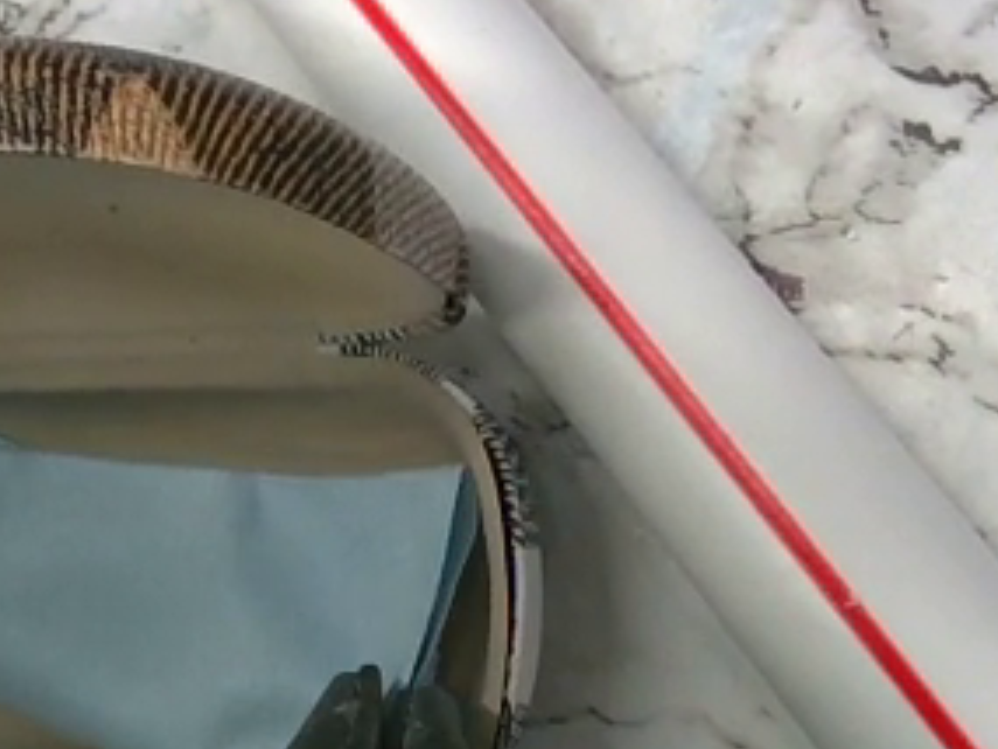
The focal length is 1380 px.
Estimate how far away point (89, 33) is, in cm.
20.3
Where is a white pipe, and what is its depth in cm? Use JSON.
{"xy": [968, 726], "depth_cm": 12.1}
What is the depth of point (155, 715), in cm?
16.2
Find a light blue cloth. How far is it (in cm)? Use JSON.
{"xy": [166, 614], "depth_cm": 16.4}
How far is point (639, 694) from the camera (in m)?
0.164
